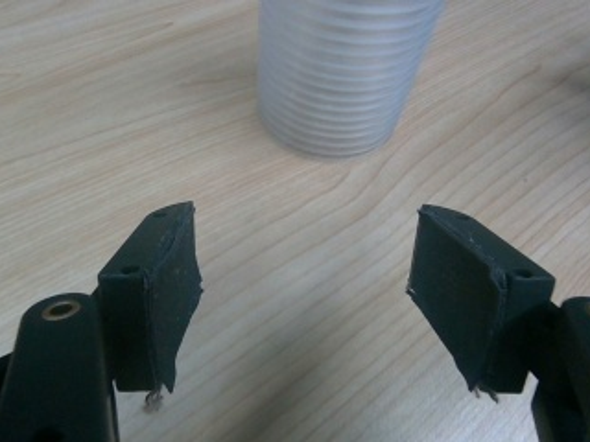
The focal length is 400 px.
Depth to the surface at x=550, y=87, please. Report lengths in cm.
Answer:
23.8 cm
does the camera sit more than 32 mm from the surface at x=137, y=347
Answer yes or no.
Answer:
yes
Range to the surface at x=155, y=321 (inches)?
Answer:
2.8 in
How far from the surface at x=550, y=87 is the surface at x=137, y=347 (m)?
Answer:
0.261 m
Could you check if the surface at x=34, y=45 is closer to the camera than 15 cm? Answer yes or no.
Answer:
no
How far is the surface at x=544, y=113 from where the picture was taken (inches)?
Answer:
8.8 in
